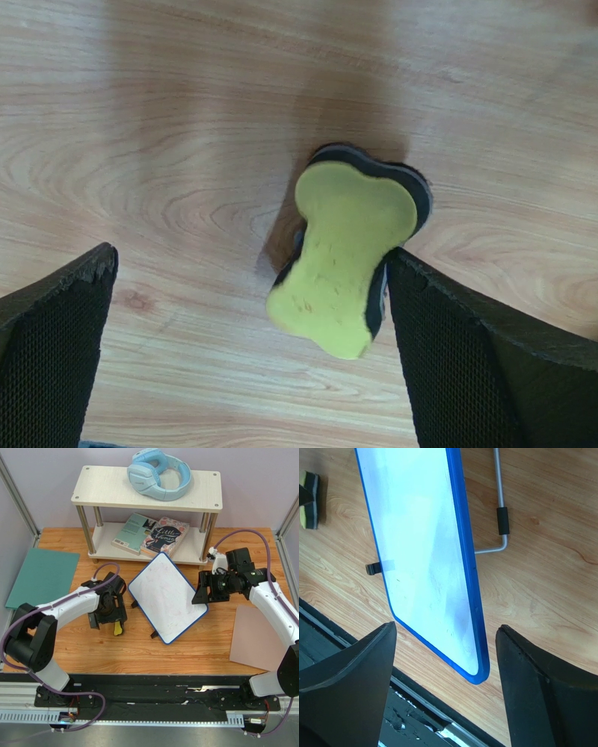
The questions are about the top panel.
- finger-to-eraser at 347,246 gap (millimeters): 29
